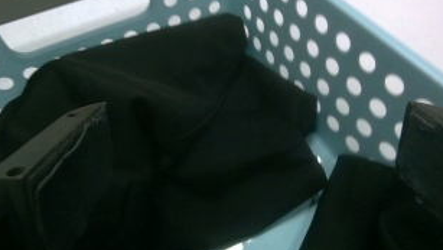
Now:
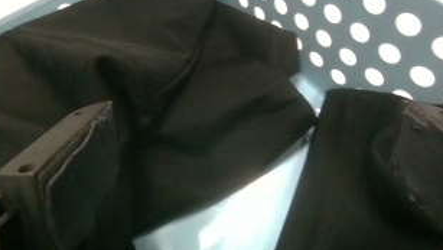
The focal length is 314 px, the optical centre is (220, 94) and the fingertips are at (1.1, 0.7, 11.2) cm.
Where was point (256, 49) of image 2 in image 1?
[276, 106]
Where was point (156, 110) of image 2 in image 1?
[177, 153]
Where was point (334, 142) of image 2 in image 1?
[341, 207]
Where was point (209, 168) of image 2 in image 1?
[220, 215]
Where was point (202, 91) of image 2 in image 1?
[222, 139]
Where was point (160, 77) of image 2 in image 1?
[185, 120]
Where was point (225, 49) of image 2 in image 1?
[248, 102]
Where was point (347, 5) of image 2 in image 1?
[367, 80]
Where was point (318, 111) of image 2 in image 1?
[329, 174]
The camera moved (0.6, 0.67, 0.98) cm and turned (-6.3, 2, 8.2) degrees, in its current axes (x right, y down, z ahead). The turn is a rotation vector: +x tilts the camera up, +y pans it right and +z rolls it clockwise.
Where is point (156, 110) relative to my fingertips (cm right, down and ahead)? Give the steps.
Match in image 1: (177, 153)
Lens distortion: small
Without the rotation = (177, 153) rotated by (6.3, -2, -8.2) degrees = (173, 124)
Shift in x = 173 - 156 = 17 px
Pixels from centre = 173 - 220 = -47 px
Depth = (focal length * move right - pixels from centre * move ahead) / shift = (314 * 0.6 - (-47) * 0.98) / 17 = (188.4 - (-46.06)) / 17 = 234.46 / 17 = 13.8 cm
Right of the camera = (x - centre x) * depth / focal length = (156 - 220) * 13.8 / 314 = -2.8 cm
Down from the camera = (y - centre y) * depth / focal length = (110 - 94) * 13.8 / 314 = 0.7 cm
Offset = (right, down, depth) - fingertips = (-2.8, 0.7, 13.8) - (1.1, 0.7, 11.2) = (-3.9, 0.0, 2.6) cm
Would the fingertips close on that exact spot? no
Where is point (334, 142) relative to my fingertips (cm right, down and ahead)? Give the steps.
Match in image 1: (341, 207)
Lens distortion: small
Without the rotation = (341, 207) rotated by (6.3, -2, -8.2) degrees = (337, 152)
Shift in y = 152 - 142 = 10 px
Pixels from centre = 152 - 94 = 58 px
Depth = (focal length * move down - pixels from centre * move ahead) / shift = (314 * 0.67 - 58 * 0.98) / 10 = (210.38 - 56.84) / 10 = 153.54 / 10 = 15.4 cm
Right of the camera = (x - centre x) * depth / focal length = (334 - 220) * 15.4 / 314 = 5.6 cm
Down from the camera = (y - centre y) * depth / focal length = (142 - 94) * 15.4 / 314 = 2.4 cm
Offset = (right, down, depth) - fingertips = (5.6, 2.4, 15.4) - (1.1, 0.7, 11.2) = (4.5, 1.7, 4.2) cm
Would the fingertips close on that exact spot? no
